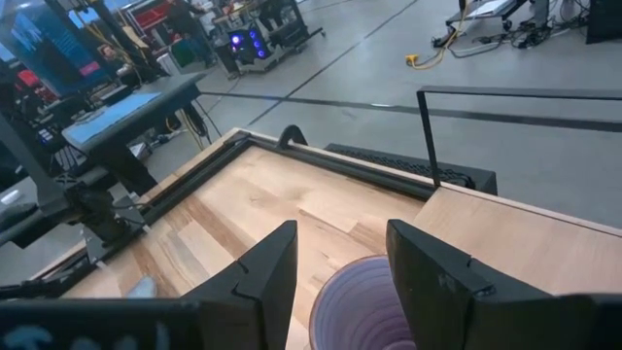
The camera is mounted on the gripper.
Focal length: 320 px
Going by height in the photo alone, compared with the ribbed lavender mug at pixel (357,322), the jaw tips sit higher.
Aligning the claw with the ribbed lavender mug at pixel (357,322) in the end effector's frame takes 23 millimeters to the right and 128 millimeters down.
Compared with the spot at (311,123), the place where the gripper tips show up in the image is lower.
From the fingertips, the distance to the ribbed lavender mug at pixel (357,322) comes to 156 millimeters.
